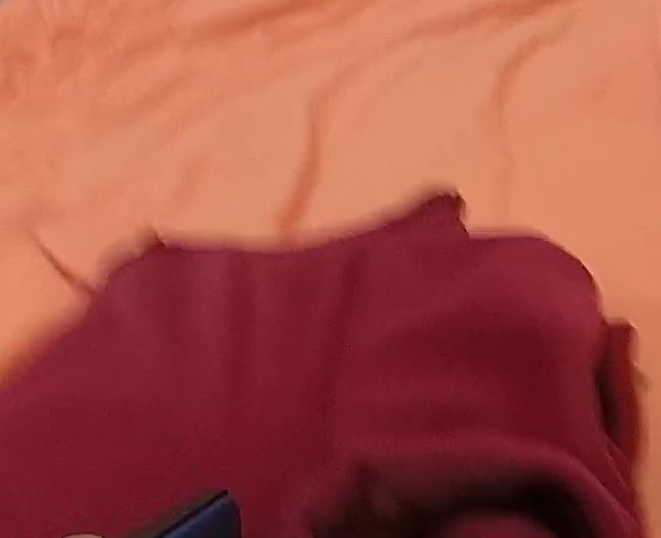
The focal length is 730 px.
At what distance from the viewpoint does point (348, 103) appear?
1.734ft

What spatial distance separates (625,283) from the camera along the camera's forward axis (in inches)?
11.01

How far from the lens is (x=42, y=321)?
448 mm

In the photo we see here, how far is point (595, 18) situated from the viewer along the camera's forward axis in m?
0.519

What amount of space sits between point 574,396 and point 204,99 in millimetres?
558

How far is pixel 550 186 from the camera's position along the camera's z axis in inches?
13.99

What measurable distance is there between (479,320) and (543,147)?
213 mm

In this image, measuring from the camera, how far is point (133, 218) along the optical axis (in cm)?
50.7

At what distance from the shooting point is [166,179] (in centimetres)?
54.2

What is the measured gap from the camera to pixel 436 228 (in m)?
0.297

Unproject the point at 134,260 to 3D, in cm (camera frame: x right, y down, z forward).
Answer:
(-9.1, -0.5, 33.4)

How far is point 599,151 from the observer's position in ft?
1.191

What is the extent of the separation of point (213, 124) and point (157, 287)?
313mm

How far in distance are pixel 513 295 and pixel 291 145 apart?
0.318m

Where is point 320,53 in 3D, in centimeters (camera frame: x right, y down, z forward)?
(-1.4, -19.2, 65.0)

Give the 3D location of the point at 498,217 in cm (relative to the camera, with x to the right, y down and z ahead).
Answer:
(8.1, -2.5, 35.2)

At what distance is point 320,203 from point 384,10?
345mm
